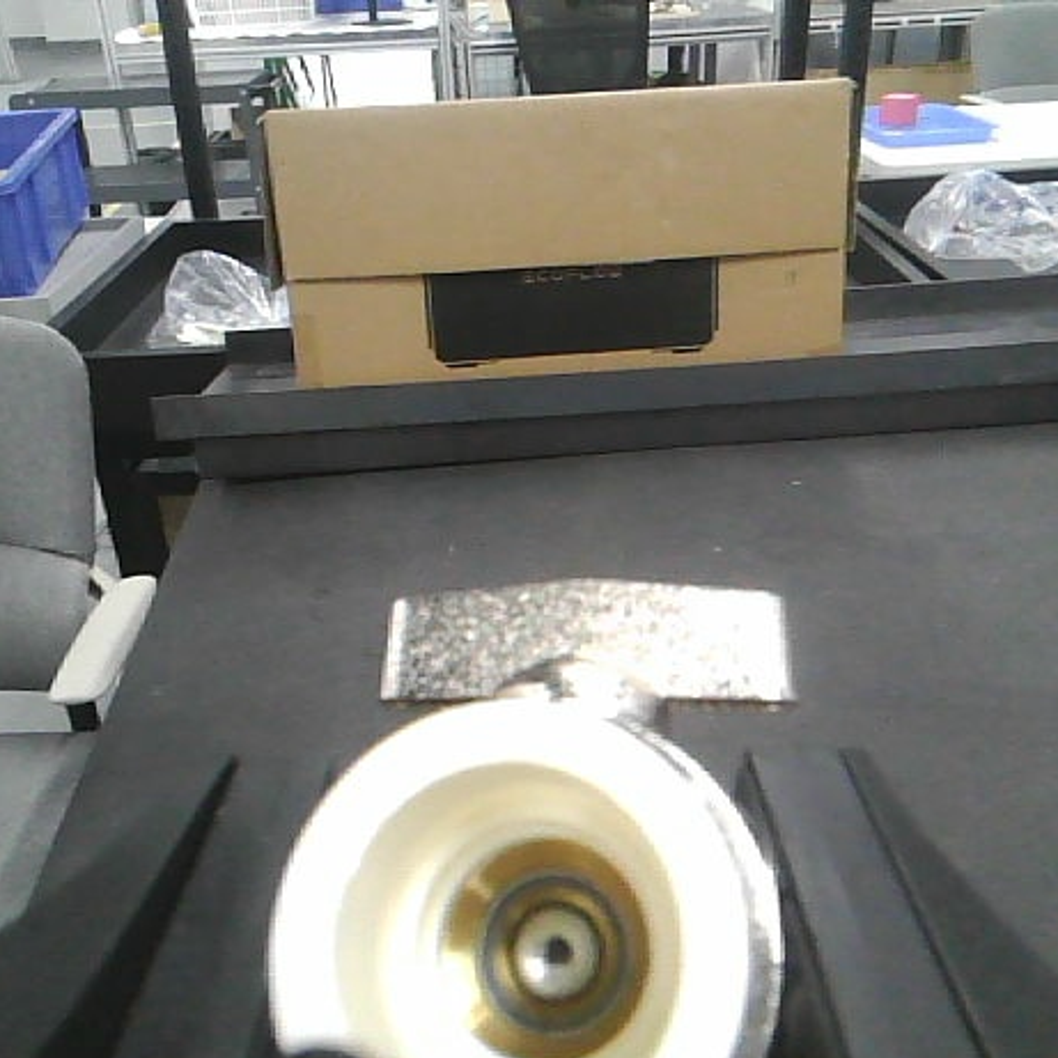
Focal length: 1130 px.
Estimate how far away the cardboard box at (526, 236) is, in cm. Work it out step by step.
Actual size ≈ 45.0 cm
Edge pixels: (281, 251), (845, 217)
Apparent size = √((845 - 281)² + (251 - 217)²) = 565 px
Depth = focal length · actual size / apparent size = 1130 · 45.0 / 565 = 90.0 cm
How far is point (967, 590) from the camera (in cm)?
75.8
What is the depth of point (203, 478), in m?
0.956
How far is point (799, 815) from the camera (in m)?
0.096
